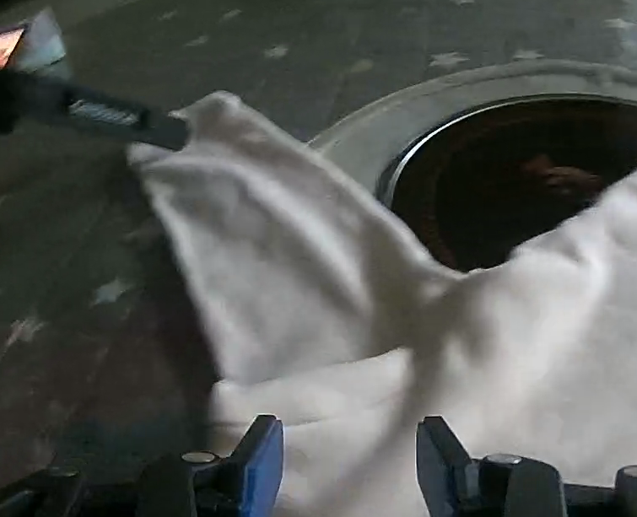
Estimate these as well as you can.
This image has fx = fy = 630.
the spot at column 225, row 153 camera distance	34cm
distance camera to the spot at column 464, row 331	21cm
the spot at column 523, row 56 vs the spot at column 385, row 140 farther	the spot at column 523, row 56
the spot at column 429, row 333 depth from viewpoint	21cm
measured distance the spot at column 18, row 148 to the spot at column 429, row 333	34cm
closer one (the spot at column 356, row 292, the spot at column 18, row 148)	the spot at column 356, row 292
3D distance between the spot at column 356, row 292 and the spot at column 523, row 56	26cm
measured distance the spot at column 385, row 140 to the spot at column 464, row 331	17cm
